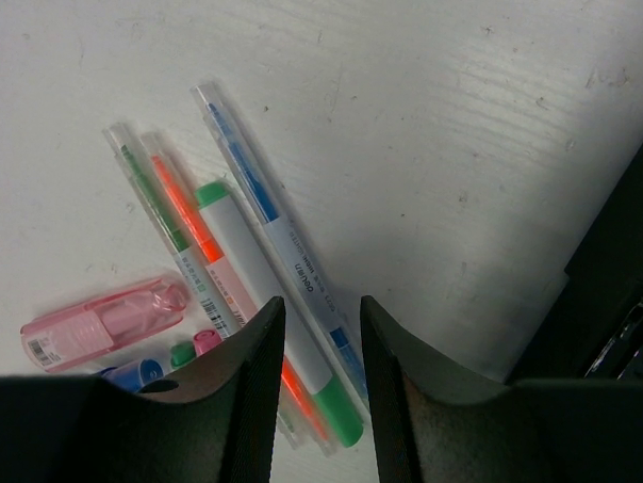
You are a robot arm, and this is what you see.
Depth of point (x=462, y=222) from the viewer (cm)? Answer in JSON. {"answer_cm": 14.7}
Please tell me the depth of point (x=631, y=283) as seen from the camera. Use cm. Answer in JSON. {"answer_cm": 10.1}
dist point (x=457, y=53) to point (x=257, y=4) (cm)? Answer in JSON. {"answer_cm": 6.7}
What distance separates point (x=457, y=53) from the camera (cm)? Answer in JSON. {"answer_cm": 13.1}
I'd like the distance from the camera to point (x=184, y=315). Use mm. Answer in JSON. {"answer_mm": 182}
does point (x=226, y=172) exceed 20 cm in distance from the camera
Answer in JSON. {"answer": false}
